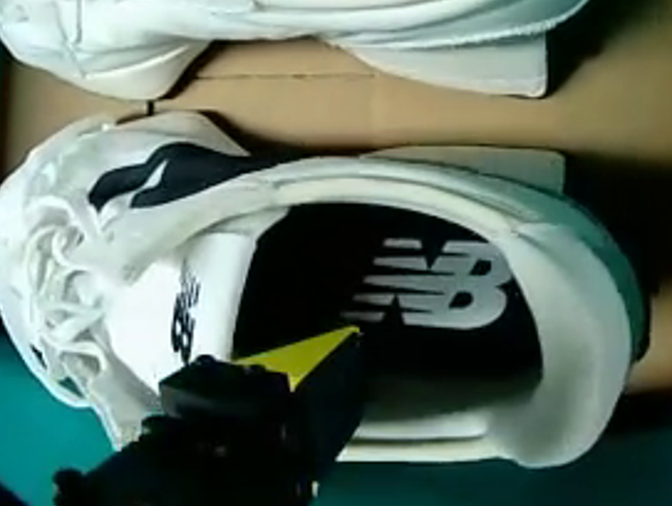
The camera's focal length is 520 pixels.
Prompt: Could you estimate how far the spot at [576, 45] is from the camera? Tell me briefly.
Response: Its depth is about 17.1 centimeters.

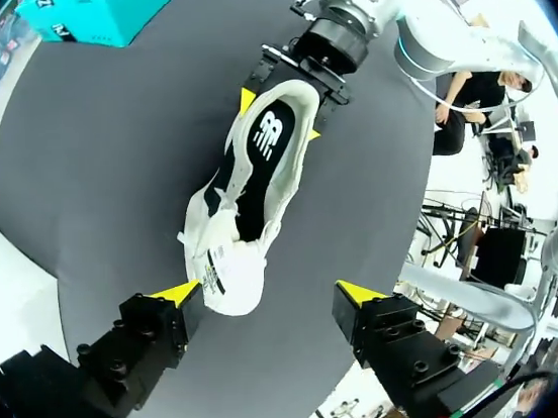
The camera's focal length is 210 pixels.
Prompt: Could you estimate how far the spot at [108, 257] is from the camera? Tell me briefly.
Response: Its depth is about 23.3 centimeters.

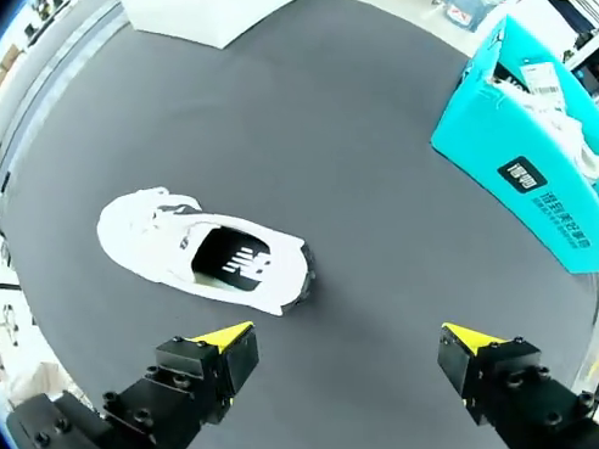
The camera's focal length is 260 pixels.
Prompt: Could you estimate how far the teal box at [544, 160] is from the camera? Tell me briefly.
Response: Its depth is about 18.6 centimeters.

